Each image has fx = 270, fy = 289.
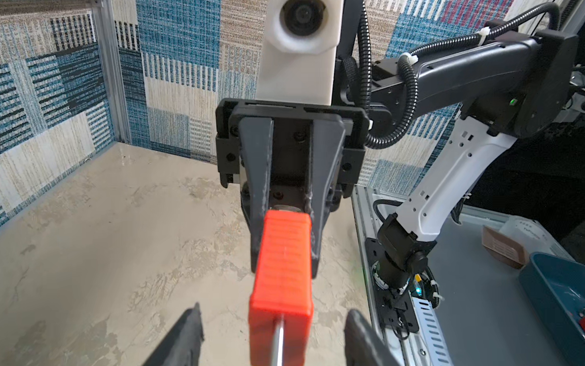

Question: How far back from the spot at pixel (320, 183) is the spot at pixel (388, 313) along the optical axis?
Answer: The depth of the spot at pixel (388, 313) minus the depth of the spot at pixel (320, 183) comes out to 38.0 centimeters.

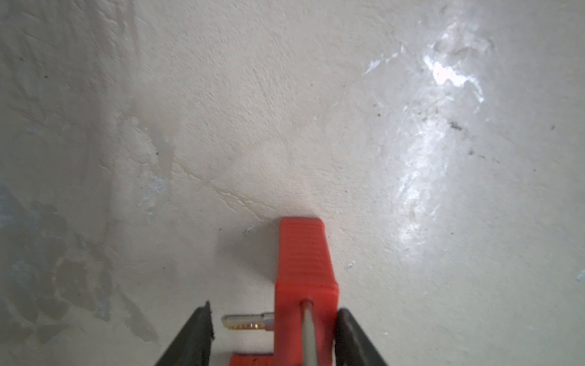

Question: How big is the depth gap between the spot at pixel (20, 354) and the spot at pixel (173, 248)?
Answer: The camera's distance to the spot at pixel (20, 354) is greater than its distance to the spot at pixel (173, 248) by 2.1 centimeters.

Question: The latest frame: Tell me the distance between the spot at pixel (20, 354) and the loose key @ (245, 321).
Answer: The distance of the spot at pixel (20, 354) from the loose key @ (245, 321) is about 13.9 centimeters.

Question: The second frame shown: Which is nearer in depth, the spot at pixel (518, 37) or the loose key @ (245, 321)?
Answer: Out of the spot at pixel (518, 37) and the loose key @ (245, 321), closest to the camera is the spot at pixel (518, 37).

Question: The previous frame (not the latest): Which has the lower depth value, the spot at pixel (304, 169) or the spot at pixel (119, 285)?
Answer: Of the spot at pixel (304, 169) and the spot at pixel (119, 285), the lower depth value goes to the spot at pixel (304, 169).

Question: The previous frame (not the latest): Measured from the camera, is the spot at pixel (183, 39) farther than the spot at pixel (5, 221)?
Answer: yes

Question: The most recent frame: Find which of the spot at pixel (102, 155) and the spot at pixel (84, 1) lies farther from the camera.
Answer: Depth comparison of the spot at pixel (102, 155) and the spot at pixel (84, 1): the farther is the spot at pixel (102, 155).

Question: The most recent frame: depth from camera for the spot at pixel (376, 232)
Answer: Measured from the camera, the spot at pixel (376, 232) is 13.3 centimeters away.

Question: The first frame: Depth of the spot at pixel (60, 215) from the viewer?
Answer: From the lens, the spot at pixel (60, 215) is about 52.1 centimeters away.

